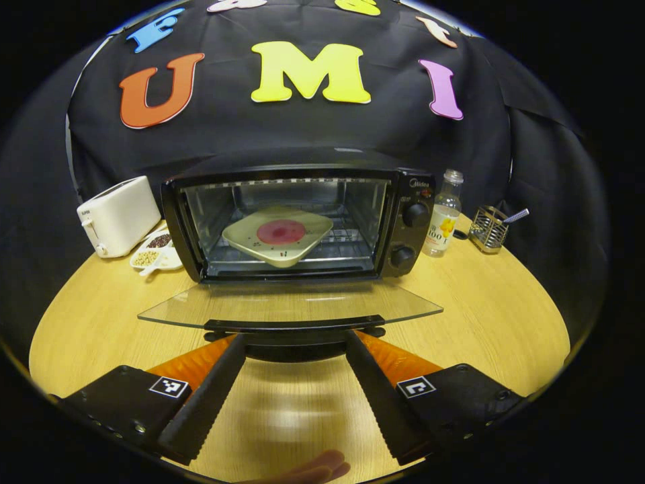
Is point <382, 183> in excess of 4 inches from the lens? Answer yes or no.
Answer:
Yes.
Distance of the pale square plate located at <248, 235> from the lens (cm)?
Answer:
30.2 centimeters.
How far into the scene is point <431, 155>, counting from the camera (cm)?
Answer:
57.5 centimeters.
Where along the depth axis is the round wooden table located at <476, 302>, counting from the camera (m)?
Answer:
0.281 meters.
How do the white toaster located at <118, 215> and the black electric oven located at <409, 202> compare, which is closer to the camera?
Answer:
The black electric oven.
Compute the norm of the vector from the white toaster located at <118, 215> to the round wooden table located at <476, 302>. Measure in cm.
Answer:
70.7 centimeters.
